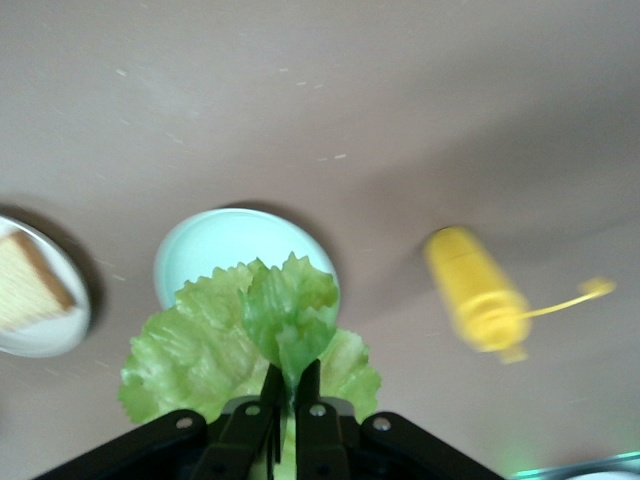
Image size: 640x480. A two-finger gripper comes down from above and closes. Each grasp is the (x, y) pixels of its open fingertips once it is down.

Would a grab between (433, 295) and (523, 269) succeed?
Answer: No

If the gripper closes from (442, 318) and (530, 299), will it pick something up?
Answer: Yes

